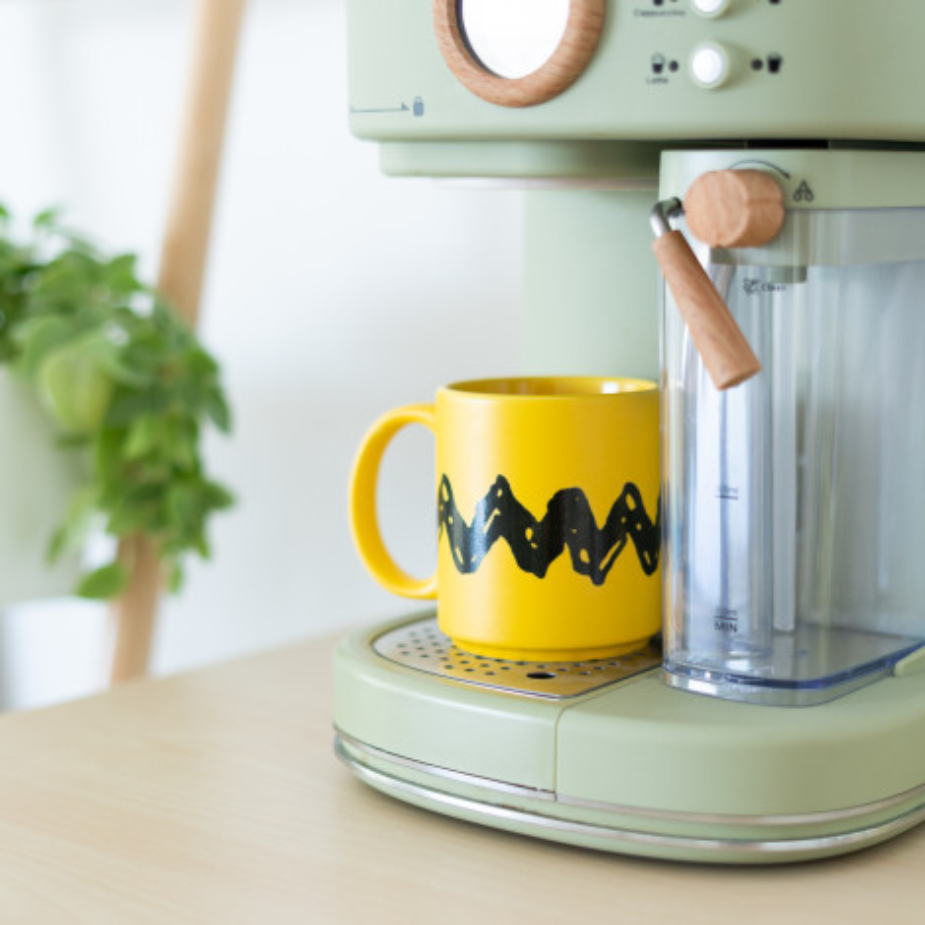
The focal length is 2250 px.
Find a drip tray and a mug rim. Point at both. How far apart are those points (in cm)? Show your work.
Drip tray: pixel (502, 672), depth: about 79.4 cm
Mug rim: pixel (554, 386), depth: about 85.4 cm
Offset across the image: about 10.5 cm
Depth offset = 85.4 - 79.4 = 6.0 cm
Distance = sqrt(offset across the image^2 + depth offset^2) = sqrt(10.5^2 + 6.0^2) = 12.1 cm
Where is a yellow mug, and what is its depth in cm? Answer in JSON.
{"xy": [532, 514], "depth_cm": 78.7}
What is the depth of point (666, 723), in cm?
73.2
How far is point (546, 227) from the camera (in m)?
0.880
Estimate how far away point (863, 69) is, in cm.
70.7
